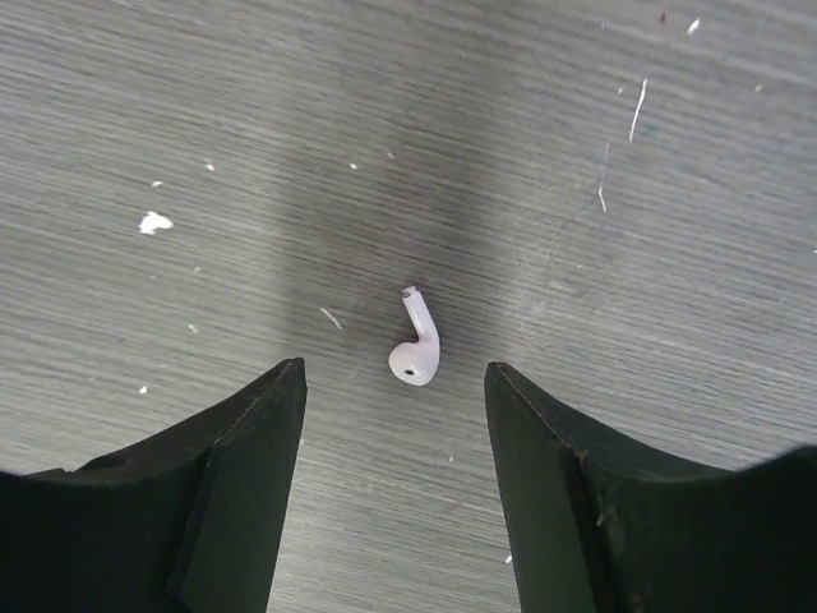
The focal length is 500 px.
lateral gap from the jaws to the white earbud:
Right: 0.6 centimetres
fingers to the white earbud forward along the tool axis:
1.1 centimetres
